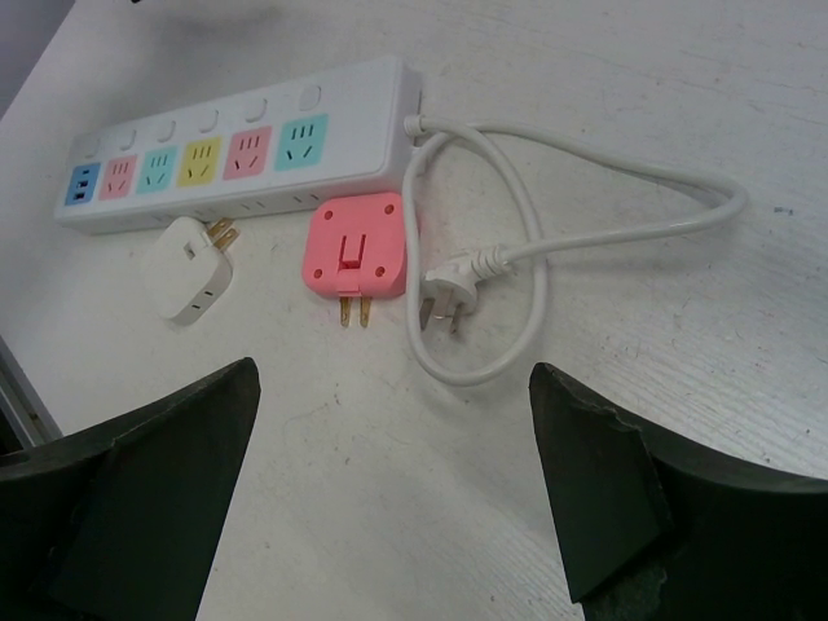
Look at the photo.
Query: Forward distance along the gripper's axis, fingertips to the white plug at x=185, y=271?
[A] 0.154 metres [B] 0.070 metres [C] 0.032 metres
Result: [A] 0.154 metres
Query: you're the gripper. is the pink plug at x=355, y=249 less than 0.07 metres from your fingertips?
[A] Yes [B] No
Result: [B] No
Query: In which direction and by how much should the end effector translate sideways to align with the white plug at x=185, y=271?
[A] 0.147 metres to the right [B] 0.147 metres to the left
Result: [B] 0.147 metres to the left
